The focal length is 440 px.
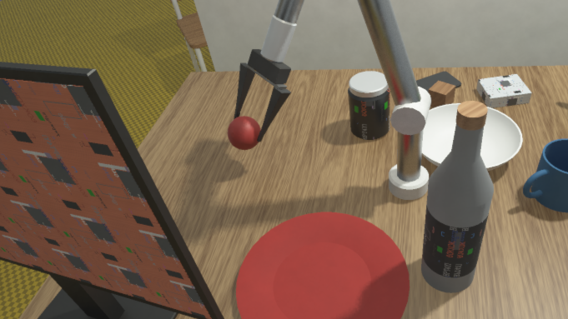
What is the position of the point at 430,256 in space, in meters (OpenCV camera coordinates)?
(0.204, 0.134, 0.599)

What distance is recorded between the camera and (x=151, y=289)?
0.483 m

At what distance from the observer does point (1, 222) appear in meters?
0.511

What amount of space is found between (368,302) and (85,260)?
38.4cm

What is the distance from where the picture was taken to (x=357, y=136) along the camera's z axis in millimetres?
910

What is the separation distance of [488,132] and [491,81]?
6.38 inches

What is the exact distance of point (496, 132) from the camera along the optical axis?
0.835 m

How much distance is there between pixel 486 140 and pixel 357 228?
333 millimetres

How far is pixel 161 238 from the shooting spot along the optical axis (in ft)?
1.277

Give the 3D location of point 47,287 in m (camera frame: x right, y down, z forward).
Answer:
(-0.404, 0.220, 0.758)

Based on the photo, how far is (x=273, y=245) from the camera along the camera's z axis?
730mm

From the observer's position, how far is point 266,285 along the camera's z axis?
0.680m

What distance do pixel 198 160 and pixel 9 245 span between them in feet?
1.435

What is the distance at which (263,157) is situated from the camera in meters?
0.922

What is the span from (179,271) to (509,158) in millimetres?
592

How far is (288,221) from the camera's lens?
0.758m

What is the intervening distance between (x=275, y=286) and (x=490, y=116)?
1.749ft

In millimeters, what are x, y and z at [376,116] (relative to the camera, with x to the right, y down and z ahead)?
(183, -85, 860)
